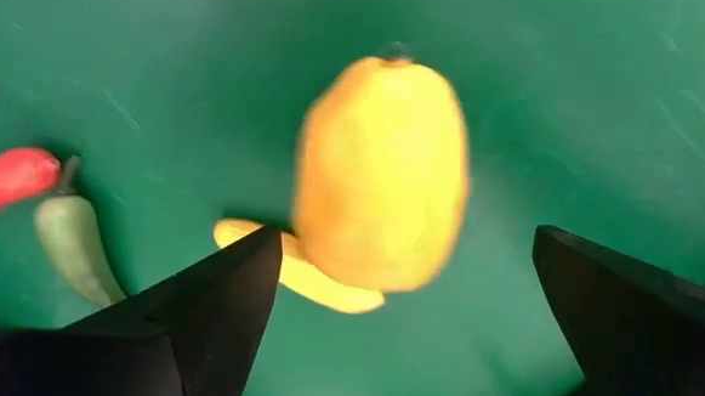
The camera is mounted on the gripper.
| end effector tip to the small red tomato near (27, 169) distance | 12.4 centimeters |
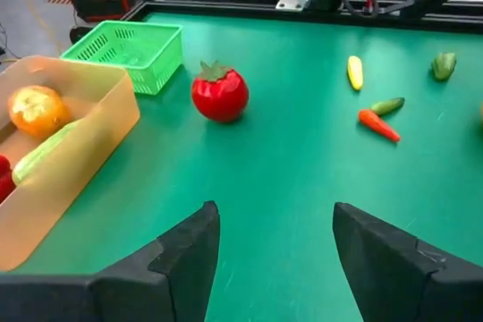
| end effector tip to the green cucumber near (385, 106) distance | 29.6 centimeters |
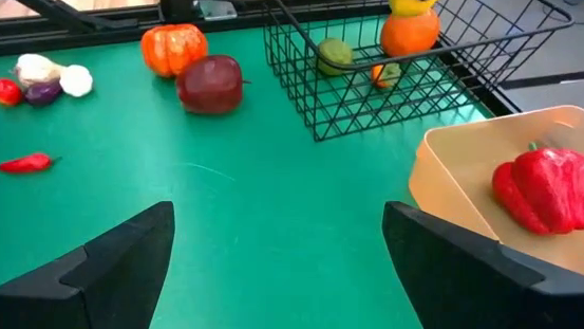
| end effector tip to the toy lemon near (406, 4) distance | 37.1 centimeters |
